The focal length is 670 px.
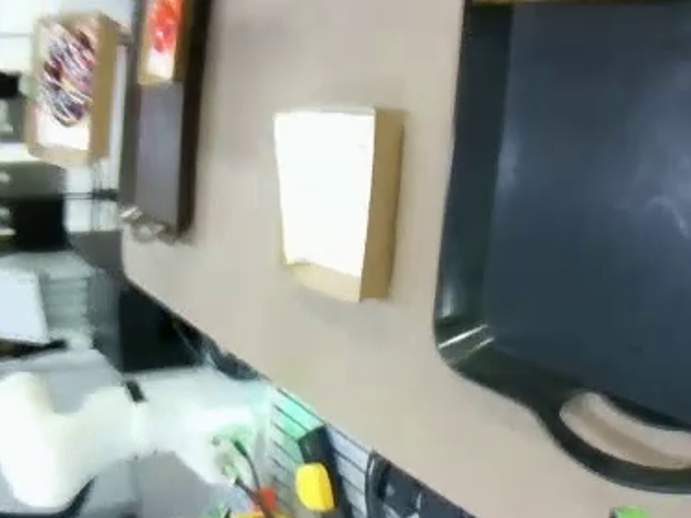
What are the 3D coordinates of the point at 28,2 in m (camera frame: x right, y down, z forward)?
(-1.984, -1.638, 3.685)

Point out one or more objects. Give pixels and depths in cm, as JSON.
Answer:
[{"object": "empty box", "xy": [336, 198], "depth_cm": 52.9}]

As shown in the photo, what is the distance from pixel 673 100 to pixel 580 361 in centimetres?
15.2

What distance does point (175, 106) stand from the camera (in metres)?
0.875

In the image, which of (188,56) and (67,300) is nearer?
(188,56)

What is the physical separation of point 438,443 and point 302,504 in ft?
1.720

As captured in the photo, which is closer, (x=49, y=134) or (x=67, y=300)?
(x=49, y=134)

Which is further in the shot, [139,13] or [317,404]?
[139,13]

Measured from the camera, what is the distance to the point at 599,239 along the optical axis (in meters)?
0.342

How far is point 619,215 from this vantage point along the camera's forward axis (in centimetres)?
33.1

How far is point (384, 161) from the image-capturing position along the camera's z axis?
48.5 centimetres

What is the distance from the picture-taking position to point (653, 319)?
1.036 ft

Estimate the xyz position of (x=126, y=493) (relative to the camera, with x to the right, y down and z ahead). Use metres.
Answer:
(-1.564, 1.594, 4.341)

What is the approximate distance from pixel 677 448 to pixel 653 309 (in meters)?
0.072

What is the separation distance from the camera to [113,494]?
427.7 centimetres

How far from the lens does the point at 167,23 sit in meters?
0.810

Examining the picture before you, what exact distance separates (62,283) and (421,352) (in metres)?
1.683

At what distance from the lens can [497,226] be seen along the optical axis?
404 mm
